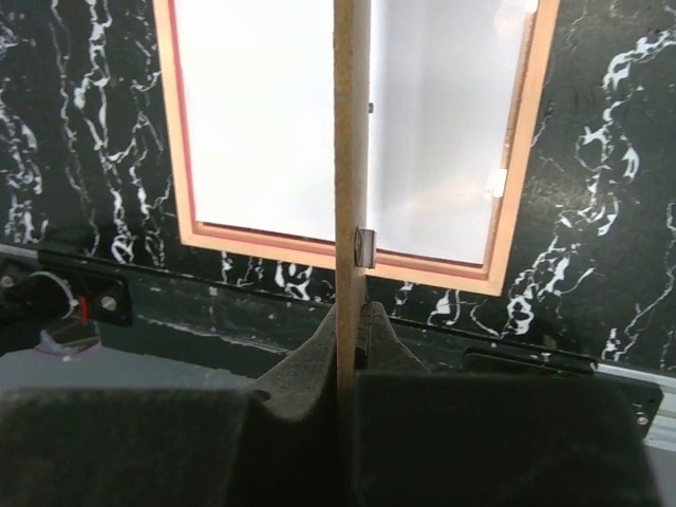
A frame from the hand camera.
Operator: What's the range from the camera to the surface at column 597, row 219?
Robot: 383 mm
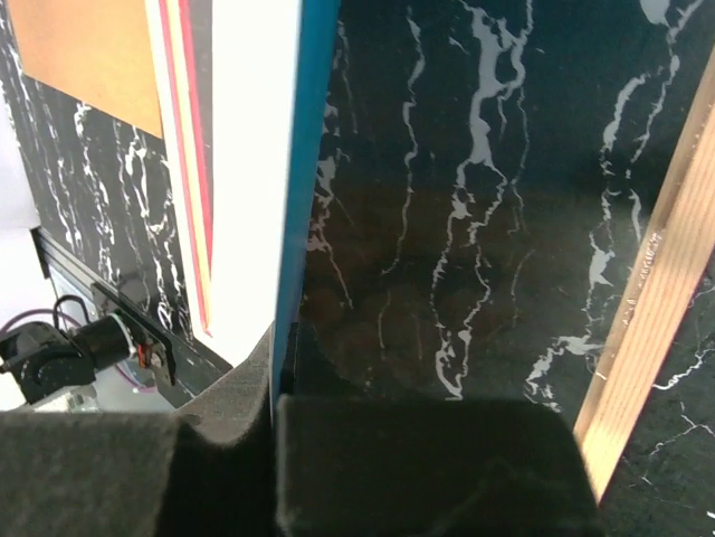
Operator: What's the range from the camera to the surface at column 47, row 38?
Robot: 467 mm
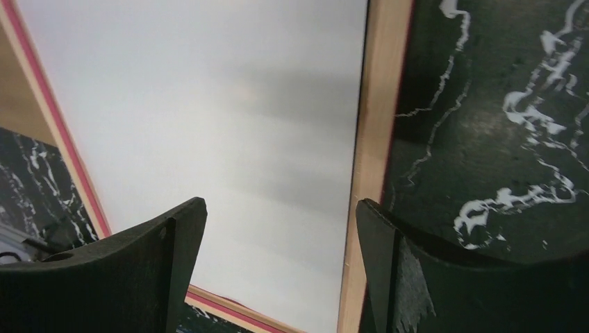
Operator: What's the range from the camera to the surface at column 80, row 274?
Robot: 61 mm
